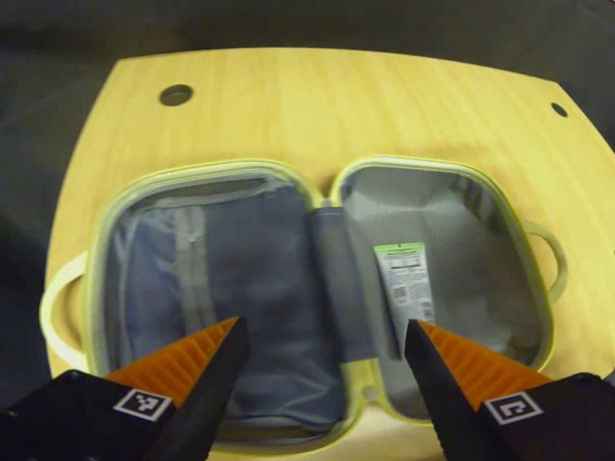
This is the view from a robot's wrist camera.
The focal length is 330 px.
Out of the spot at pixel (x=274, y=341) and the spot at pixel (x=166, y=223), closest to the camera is the spot at pixel (x=274, y=341).
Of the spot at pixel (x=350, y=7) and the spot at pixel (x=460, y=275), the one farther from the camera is the spot at pixel (x=350, y=7).
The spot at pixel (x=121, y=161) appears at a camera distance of 34.8 centimeters.
